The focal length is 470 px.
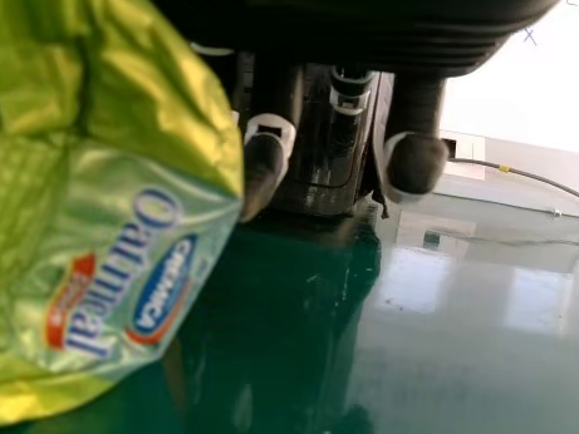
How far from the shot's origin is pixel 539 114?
2.331 feet

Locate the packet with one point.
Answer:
[55, 221]

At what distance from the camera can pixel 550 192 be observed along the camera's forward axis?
0.68 m

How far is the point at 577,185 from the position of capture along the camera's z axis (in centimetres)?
67.4

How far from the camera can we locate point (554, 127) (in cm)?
71.0

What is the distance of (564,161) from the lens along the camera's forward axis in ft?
2.30
